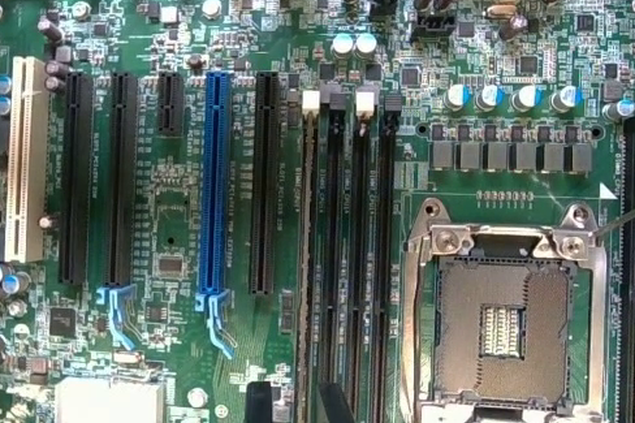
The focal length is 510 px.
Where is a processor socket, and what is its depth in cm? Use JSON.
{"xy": [501, 315], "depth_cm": 20.2}
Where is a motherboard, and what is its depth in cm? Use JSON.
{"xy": [178, 43], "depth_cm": 22.0}
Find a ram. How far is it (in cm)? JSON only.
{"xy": [305, 276], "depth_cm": 20.8}
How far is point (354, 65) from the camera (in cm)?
21.1
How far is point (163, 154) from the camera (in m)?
0.221
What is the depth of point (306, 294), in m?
0.207
